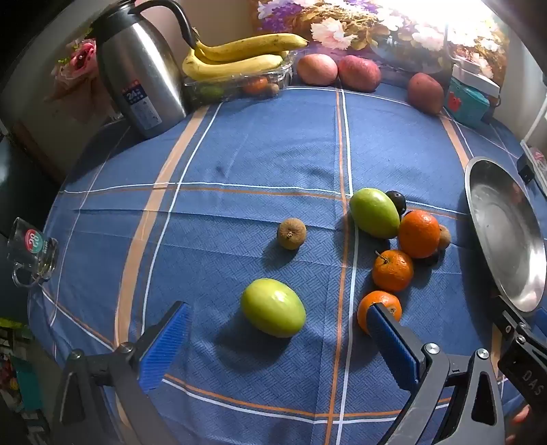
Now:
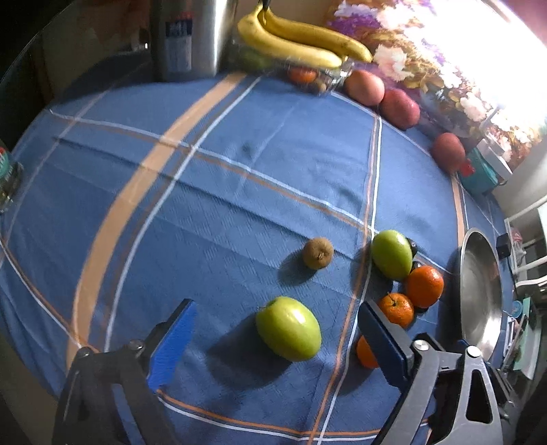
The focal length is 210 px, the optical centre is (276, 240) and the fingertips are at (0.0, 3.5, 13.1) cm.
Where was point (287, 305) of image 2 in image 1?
[260, 285]
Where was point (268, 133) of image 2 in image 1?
[235, 148]
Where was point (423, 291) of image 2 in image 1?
[414, 239]
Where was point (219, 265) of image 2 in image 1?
[212, 267]
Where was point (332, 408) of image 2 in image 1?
[346, 387]
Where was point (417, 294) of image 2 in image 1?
[410, 245]
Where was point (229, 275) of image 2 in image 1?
[221, 273]
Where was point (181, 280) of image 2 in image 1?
[186, 287]
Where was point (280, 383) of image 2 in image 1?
[282, 363]
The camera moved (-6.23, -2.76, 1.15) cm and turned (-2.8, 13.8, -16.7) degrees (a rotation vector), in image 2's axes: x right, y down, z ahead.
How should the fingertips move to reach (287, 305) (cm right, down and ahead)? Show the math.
Same point in image 1: (260, 285)
Lens distortion: small
Without the rotation = (260, 285) rotated by (2.8, -13.8, 16.7) degrees = (197, 262)
Shift in x = 197 - 287 = -90 px
Pixels from centre = 197 - 276 = -79 px
Depth = (focal length * move right - pixels from centre * move ahead) / shift = (210 * (-6.23) - (-79) * 1.15) / (-90) = (-1308.3 - (-90.85)) / (-90) = -1217.45 / (-90) = 13.5 cm
Right of the camera ≈ 0.7 cm
Down from the camera ≈ 4.4 cm
Offset = (right, down, depth) - fingertips = (0.7, 4.4, 13.5) - (0.0, 3.5, 13.1) = (0.7, 0.9, 0.4) cm
If I closed now, would that point be between the fingertips? yes
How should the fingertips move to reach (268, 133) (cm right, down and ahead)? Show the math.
Same point in image 1: (235, 148)
Lens distortion: small
Without the rotation = (235, 148) rotated by (2.8, -13.8, 16.7) degrees = (211, 113)
Shift in x = 211 - 268 = -57 px
Pixels from centre = 211 - 276 = -65 px
Depth = (focal length * move right - pixels from centre * move ahead) / shift = (210 * (-6.23) - (-65) * 1.15) / (-57) = (-1308.3 - (-74.75)) / (-57) = -1233.55 / (-57) = 21.6 cm
Right of the camera ≈ -1.0 cm
Down from the camera ≈ -12.2 cm
Offset = (right, down, depth) - fingertips = (-1.0, -12.2, 21.6) - (0.0, 3.5, 13.1) = (-1.0, -15.7, 8.5) cm
If I closed now, would that point be between the fingertips? no
